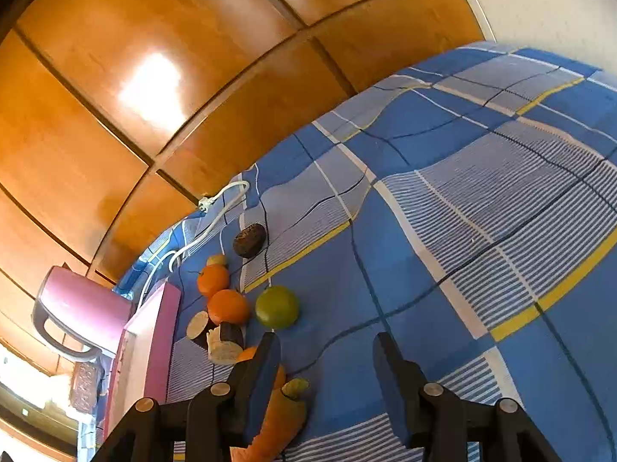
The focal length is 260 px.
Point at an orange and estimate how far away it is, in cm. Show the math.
Position in the image: (228, 306)
Edges: (228, 289), (228, 322)
Span in the image = 322 - 289 = 33 px
True span ~ 2.8 cm
Depth = focal length * true span / span in the image = 260 * 2.8 / 33 = 22.1 cm
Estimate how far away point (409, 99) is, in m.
0.273
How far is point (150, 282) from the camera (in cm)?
51.0
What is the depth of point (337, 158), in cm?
30.6
